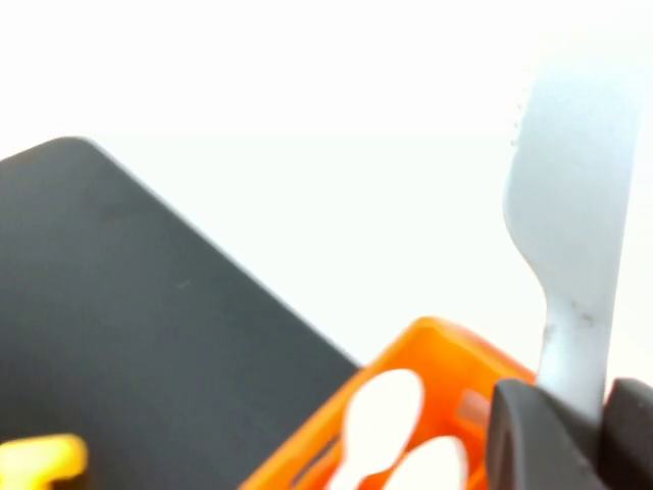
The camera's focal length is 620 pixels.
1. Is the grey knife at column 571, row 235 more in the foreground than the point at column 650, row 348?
Yes.
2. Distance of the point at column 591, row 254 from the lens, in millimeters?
Estimated at 116 mm.
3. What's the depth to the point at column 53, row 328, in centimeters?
It's 46.1 cm away.
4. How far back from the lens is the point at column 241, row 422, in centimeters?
Roughly 42.1 cm from the viewpoint.
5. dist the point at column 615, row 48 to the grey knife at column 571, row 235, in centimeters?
Somewhere around 3.3 cm.
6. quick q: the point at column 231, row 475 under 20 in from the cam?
Yes.
